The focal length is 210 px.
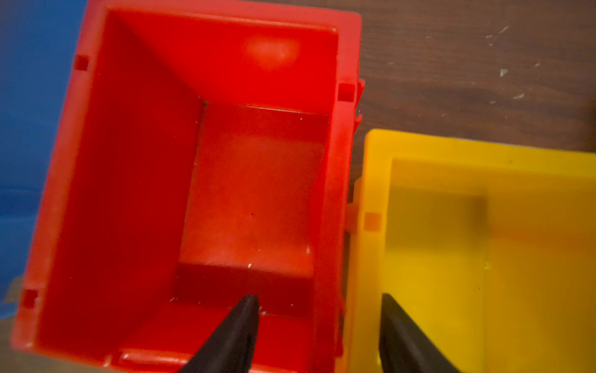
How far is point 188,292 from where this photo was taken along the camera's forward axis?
0.152 metres

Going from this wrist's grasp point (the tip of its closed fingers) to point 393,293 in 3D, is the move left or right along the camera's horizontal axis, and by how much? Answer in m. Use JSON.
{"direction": "right", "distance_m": 0.064}

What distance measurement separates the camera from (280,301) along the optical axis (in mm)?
153

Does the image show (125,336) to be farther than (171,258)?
No

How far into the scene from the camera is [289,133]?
17.0cm

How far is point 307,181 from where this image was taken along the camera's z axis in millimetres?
166

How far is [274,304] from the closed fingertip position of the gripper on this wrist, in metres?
0.068

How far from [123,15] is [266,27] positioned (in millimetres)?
74

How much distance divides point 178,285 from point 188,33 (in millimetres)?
153

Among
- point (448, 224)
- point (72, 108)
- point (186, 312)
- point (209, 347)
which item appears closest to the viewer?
point (209, 347)

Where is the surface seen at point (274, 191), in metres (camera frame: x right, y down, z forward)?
(-0.025, 0.002, 0.163)

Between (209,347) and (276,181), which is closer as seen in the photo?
(209,347)

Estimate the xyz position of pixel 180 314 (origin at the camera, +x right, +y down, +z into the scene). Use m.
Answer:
(-0.085, 0.079, 0.139)

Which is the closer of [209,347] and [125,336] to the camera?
[209,347]

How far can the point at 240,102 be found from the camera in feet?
0.556

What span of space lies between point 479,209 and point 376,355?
0.456ft

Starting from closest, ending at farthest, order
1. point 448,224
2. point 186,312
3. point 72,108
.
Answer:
point 72,108, point 186,312, point 448,224

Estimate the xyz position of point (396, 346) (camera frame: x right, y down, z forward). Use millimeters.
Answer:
(29, 48, 68)

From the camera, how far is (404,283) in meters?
0.158

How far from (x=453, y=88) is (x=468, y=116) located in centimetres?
2.6

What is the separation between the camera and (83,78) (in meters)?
0.099

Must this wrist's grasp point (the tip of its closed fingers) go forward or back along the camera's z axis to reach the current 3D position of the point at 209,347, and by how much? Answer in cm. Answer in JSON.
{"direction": "back", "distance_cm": 2.8}

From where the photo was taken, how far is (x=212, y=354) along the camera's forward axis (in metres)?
0.065

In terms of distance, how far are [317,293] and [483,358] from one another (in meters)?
0.157

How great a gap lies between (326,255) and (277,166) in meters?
0.095

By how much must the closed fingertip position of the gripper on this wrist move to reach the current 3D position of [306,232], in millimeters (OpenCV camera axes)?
(-1, -18, 66)

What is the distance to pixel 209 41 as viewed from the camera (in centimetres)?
11.7
